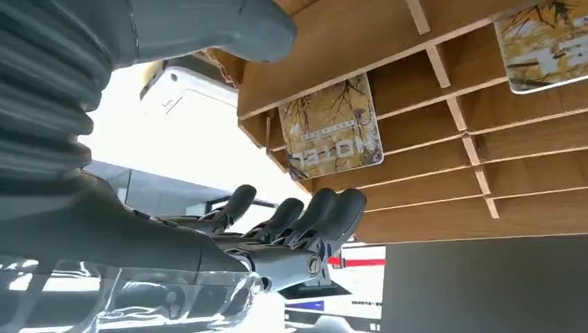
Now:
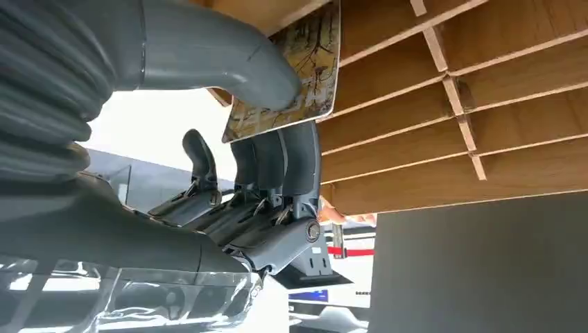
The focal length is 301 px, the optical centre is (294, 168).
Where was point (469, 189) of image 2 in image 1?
[483, 225]
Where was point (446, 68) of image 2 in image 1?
[465, 128]
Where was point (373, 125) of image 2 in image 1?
[395, 168]
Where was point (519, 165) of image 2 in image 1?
[529, 207]
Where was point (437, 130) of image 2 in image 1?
[455, 175]
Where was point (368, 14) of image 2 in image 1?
[398, 80]
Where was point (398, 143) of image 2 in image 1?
[417, 182]
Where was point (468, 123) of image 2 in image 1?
[483, 172]
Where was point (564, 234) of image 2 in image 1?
[572, 267]
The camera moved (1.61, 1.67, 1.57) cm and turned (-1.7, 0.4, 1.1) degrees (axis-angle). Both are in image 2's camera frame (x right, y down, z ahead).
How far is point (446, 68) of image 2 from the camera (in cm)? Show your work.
In image 1: (465, 128)
Lens distortion: small
With the camera's turn undone = (465, 128) rotated by (1.7, -0.4, -1.1) degrees = (462, 116)
Shift in y = 116 - 68 = 48 px
Pixels from centre = 116 - 168 = -52 px
Depth = (focal length · move down - pixels from centre · move ahead) / shift = (301 · 1.67 - (-52) · 1.57) / 48 = (502.67 - (-81.64)) / 48 = 584.31 / 48 = 12.2 cm
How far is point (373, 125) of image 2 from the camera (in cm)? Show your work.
In image 1: (395, 168)
Lens distortion: small
With the camera's turn undone = (395, 168) rotated by (1.7, -0.4, -1.1) degrees = (393, 157)
Shift in y = 157 - 125 = 32 px
Pixels from centre = 157 - 168 = -11 px
Depth = (focal length · move down - pixels from centre · move ahead) / shift = (301 · 1.67 - (-11) · 1.57) / 32 = (502.67 - (-17.27)) / 32 = 519.94 / 32 = 16.2 cm
